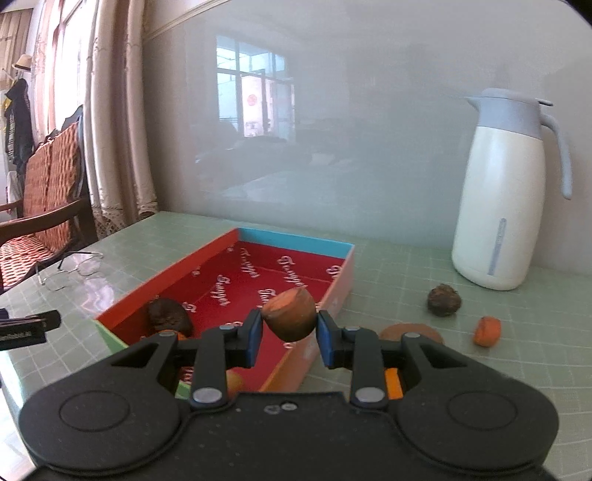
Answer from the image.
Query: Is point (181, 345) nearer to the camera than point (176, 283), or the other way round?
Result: point (181, 345)
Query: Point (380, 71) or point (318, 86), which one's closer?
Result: point (380, 71)
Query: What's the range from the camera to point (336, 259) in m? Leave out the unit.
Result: 0.335
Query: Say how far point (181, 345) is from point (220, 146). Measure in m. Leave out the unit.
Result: 0.582
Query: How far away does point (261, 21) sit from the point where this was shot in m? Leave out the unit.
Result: 0.418
